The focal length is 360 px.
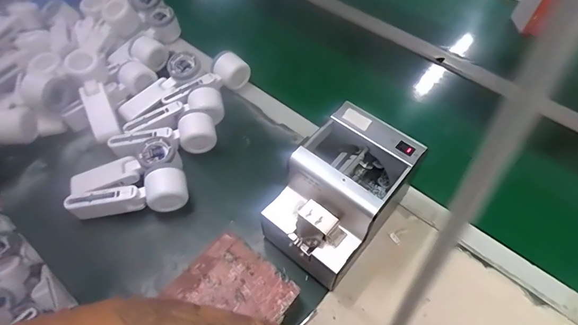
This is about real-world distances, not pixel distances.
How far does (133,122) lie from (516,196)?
1321 millimetres

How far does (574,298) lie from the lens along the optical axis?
1.564ft

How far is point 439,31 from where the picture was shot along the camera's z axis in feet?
4.30

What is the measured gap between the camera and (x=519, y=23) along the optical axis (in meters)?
0.80

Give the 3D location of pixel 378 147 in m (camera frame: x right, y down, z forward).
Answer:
(0.111, -0.019, 0.453)

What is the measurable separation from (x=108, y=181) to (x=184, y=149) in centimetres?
12.0

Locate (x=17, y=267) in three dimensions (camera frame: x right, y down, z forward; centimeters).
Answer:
(-55.3, 21.3, 74.2)

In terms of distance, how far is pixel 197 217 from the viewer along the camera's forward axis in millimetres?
549

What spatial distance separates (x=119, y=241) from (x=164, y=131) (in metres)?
0.18

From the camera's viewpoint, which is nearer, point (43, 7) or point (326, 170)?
point (326, 170)

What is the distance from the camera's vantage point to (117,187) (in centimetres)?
52.4

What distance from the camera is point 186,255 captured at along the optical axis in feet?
1.67

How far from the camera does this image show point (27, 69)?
0.62 m

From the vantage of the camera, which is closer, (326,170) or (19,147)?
(326,170)

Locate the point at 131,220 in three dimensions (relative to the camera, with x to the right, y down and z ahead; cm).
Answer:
(-23.4, 8.6, 54.2)

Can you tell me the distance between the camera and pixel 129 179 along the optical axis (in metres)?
0.55

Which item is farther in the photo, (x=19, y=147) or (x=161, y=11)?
(x=161, y=11)

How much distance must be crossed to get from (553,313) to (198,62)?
648 mm

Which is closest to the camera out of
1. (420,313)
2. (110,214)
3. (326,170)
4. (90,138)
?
(326,170)

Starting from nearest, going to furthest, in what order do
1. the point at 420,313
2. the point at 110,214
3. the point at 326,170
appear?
the point at 326,170 → the point at 420,313 → the point at 110,214

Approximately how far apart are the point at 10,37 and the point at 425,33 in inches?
49.04

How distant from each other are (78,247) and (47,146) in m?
0.19

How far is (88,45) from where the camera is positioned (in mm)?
698
